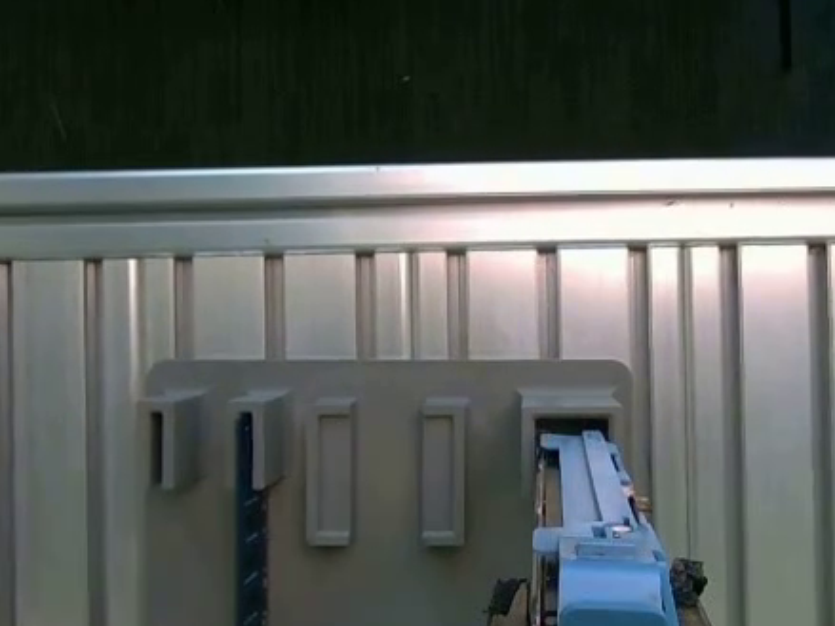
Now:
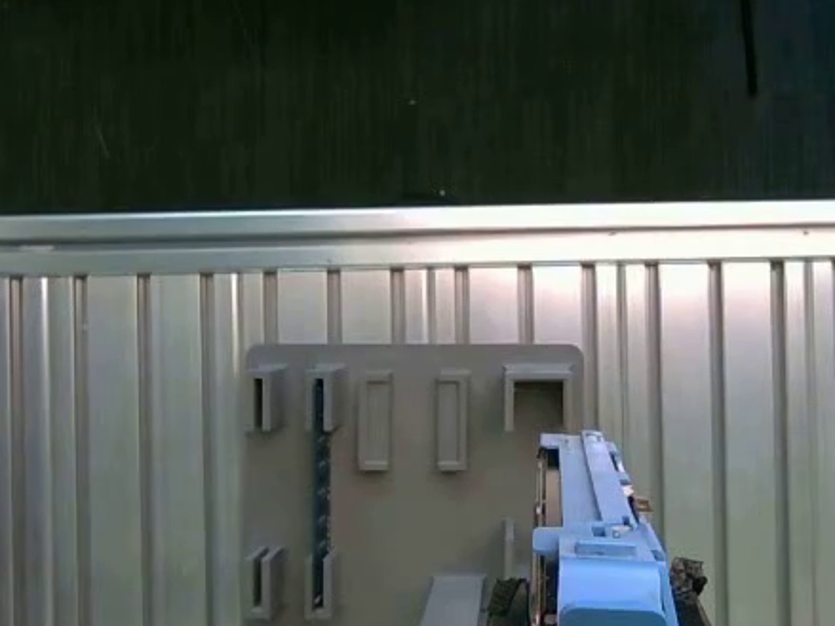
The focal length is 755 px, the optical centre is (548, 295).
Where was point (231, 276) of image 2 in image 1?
[127, 263]
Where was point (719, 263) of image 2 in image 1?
[824, 245]
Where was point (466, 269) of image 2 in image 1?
[464, 252]
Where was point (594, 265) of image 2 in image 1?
[646, 247]
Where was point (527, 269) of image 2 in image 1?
[551, 252]
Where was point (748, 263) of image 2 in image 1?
out of view
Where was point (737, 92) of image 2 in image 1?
[769, 66]
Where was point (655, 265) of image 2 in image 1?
[733, 247]
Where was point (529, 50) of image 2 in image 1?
[537, 19]
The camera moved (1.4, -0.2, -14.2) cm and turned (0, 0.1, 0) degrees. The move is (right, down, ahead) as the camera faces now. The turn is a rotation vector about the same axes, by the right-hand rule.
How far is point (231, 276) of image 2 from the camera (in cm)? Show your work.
Match in image 1: (127, 263)
Lens distortion: small
Corrected for the turn = (127, 263) rotated by (0, -0.1, 0) degrees = (125, 263)
Shift in x = 125 - 231 = -106 px
Pixels from centre = 125 - 548 = -423 px
Depth = (focal length * move right - pixels from centre * move ahead) / shift = (755 * 1.4 - (-423) * (-14.2)) / (-106) = (1057 - 6006.6) / (-106) = -4949.6 / (-106) = 46.7 cm
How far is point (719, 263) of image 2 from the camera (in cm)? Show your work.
Match in image 1: (824, 245)
Lens distortion: small
Corrected for the turn = (824, 245) rotated by (0, -0.1, 0) degrees = (823, 245)
Shift in x = 823 - 719 = 104 px
Pixels from centre = 823 - 548 = 275 px
Depth = (focal length * move right - pixels from centre * move ahead) / shift = (755 * 1.4 - 275 * (-14.2)) / 104 = (1057 - (-3905)) / 104 = 4962 / 104 = 47.7 cm
